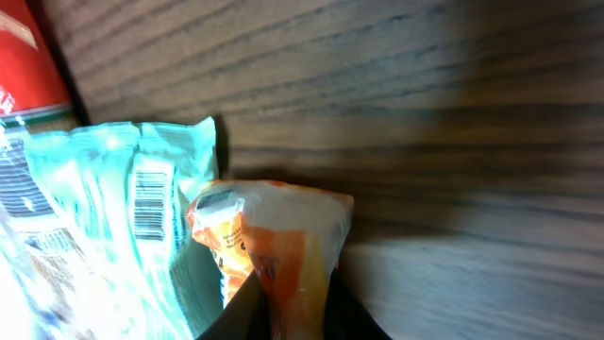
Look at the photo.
Input: Tell me how long the printed barcode at (x=152, y=196) is, end to end. [inches]
Output: 0.9
Input: Let me know the depth of the teal packet at (x=123, y=173). [inches]
Output: 4.0
